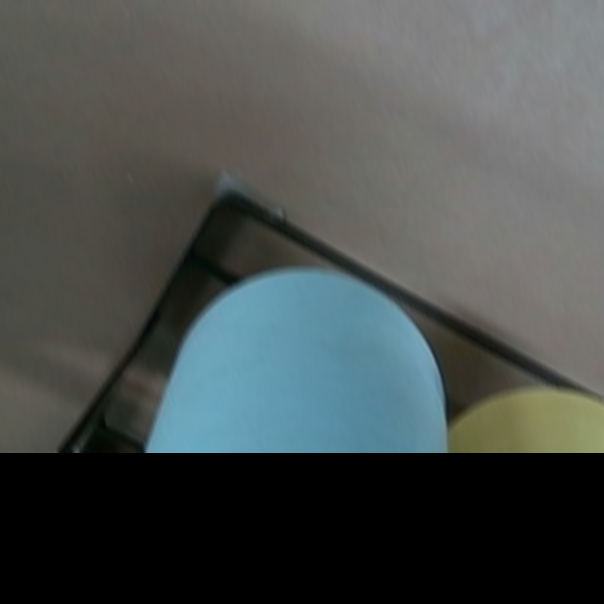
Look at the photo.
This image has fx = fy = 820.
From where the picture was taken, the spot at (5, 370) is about 32.6 centimeters away.
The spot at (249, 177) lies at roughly 30.3 centimeters from the camera.
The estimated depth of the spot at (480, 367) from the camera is 31.6 centimeters.
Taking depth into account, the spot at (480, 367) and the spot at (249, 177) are 11.6 centimeters apart.
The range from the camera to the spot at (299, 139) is 29.8 centimeters.
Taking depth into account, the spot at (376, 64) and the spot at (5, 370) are 18.7 centimeters apart.
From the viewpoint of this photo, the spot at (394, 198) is 30.2 centimeters away.
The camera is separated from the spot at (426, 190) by 30.1 centimeters.
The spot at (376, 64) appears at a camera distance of 29.0 centimeters.
